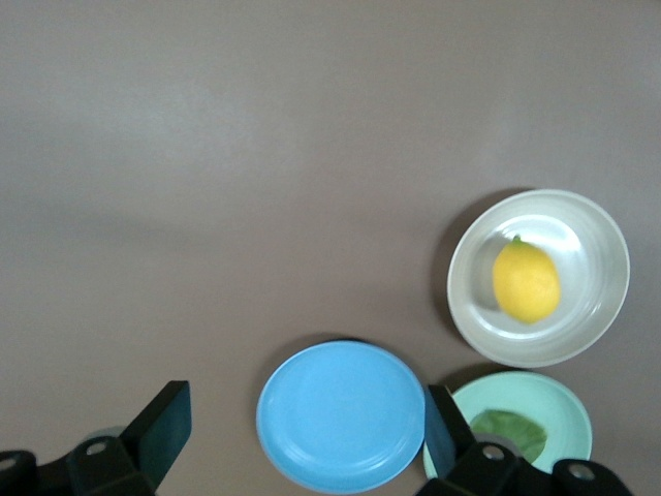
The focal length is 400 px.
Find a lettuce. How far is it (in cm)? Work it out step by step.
Position in the image: (512, 430)
Endpoints: (481, 414), (543, 448)
Size in pixels = √((543 − 481)² + (448 − 414)²) = 71 px
Physical size ≈ 9.0 cm
Depth = focal length × physical size ÷ size in pixels = 400 × 9.0 ÷ 71 = 50.7 cm
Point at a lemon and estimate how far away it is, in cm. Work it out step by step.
Position in the image: (526, 282)
Endpoints: (495, 261), (557, 305)
Size in pixels = √((557 − 495)² + (305 − 261)²) = 76 px
Physical size ≈ 7.4 cm
Depth = focal length × physical size ÷ size in pixels = 400 × 7.4 ÷ 76 = 38.9 cm
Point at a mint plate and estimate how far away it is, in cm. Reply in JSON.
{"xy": [565, 402], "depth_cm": 46.7}
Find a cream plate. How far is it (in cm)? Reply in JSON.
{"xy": [595, 309], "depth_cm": 44.6}
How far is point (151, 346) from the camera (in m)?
0.475
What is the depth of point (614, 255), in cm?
43.1
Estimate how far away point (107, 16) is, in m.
0.406
